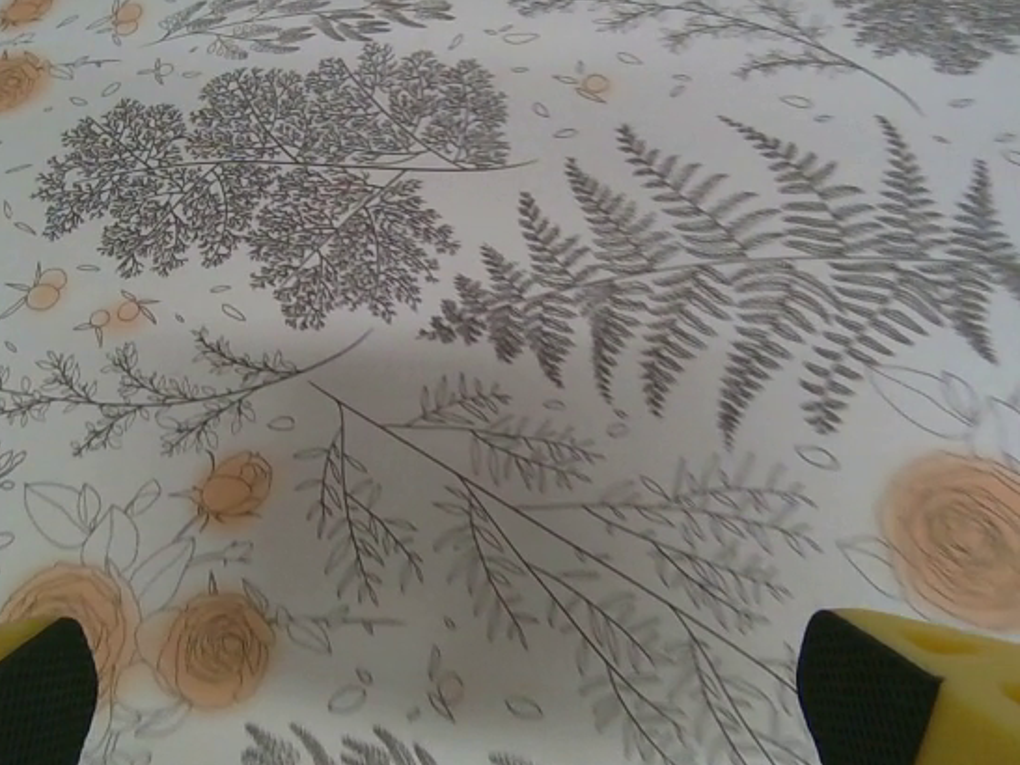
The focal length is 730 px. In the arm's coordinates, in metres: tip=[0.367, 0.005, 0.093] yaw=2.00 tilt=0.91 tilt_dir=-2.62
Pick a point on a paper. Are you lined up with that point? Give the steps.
Paper: at (437, 334)
Going straight down, the gripper lands at: (483, 684)
Error right in the image ~ -0.009 m
Error up in the image ~ 0.089 m
Image right, in the arm's axes = (cos(yaw), sin(yaw)) = (cos(2.00), sin(2.00)) = (-0.416, 0.909)
Image up, in the arm's axes = (-sin(yaw), cos(yaw)) = (-0.909, -0.416)
Move = error right * image right + error up * image up = -0.009 * (-0.416, 0.909) + 0.089 * (-0.909, -0.416) = (-0.077, -0.045) m
New position = tip + move = (0.367, 0.005) + (-0.077, -0.045) = (0.290, -0.040) m
Distance to move = sqrt((-0.077)**2 + (-0.045)**2) = 0.089 m
Lined up (within 0.02 m)? 0.089 >= 0.02, so no
